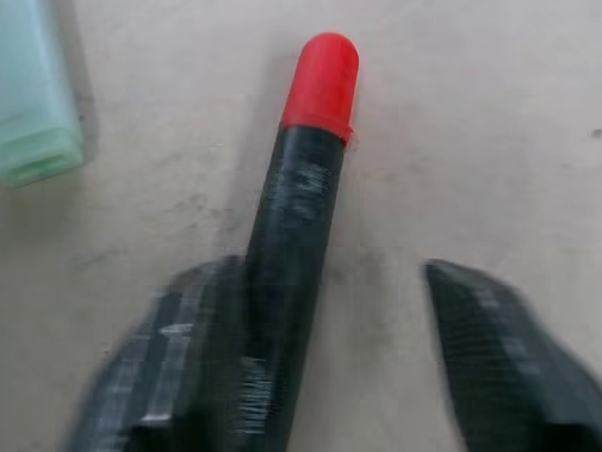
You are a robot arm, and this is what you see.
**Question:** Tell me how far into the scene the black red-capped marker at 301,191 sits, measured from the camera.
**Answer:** 10.5 centimetres

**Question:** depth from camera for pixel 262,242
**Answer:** 10.1 centimetres

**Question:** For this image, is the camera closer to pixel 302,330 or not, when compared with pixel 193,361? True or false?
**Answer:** false

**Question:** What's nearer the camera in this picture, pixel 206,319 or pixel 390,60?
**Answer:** pixel 206,319

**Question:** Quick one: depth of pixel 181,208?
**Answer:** 11.5 centimetres

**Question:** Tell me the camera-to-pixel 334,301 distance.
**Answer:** 11.1 centimetres

